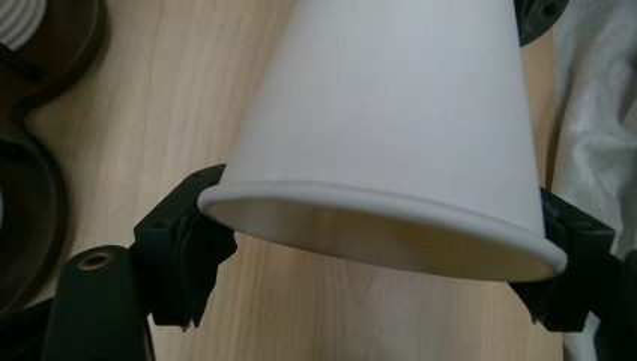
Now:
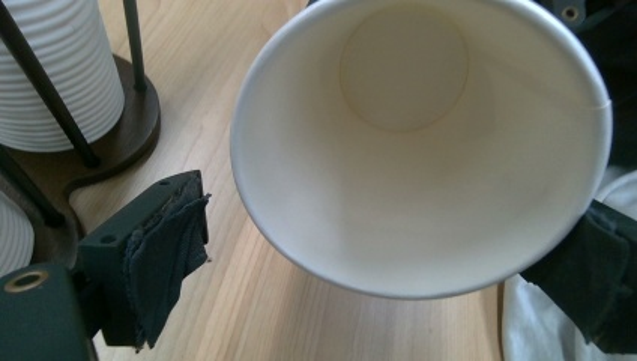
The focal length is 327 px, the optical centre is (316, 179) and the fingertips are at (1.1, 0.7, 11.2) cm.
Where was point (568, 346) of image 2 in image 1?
[628, 206]
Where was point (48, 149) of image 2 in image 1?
out of view
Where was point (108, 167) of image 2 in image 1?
[56, 76]
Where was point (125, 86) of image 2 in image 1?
out of view
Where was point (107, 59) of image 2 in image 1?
out of view
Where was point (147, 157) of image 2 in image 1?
[104, 54]
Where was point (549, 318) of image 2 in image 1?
[608, 179]
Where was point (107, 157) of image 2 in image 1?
[49, 64]
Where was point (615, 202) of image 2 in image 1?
out of view
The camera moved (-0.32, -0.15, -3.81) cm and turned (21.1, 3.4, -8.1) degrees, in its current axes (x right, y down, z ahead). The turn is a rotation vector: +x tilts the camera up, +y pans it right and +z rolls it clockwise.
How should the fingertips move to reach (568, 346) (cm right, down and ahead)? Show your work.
Same point in image 1: (628, 206)
Lens distortion: small
Without the rotation = (628, 206) rotated by (-21.1, -3.4, 8.1) degrees = (614, 380)
Shift in x = 614 - 568 = 46 px
Pixels from centre = 614 - 316 = 298 px
Depth = (focal length * move right - pixels from centre * move ahead) / shift = (327 * (-0.32) - 298 * (-3.81)) / 46 = (-104.64 - (-1135.38)) / 46 = 1030.74 / 46 = 22.4 cm
Right of the camera ≈ 17.4 cm
Down from the camera ≈ 11.6 cm
From the fingertips = (right, down, depth) - fingertips = (17.4, 11.6, 22.4) - (1.1, 0.7, 11.2) = (16.3, 10.9, 11.2) cm
Between the fingers? no
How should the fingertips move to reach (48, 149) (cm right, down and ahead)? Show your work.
Same point in image 1: out of view, so can't triangulate
Depth by eye ≈ 18.2 cm
Right of the camera ≈ -15.1 cm
Down from the camera ≈ -1.7 cm
From the fingertips = (right, down, depth) - fingertips = (-15.1, -1.7, 18.2) - (1.1, 0.7, 11.2) = (-16.2, -2.4, 7.0) cm
Between the fingers? no
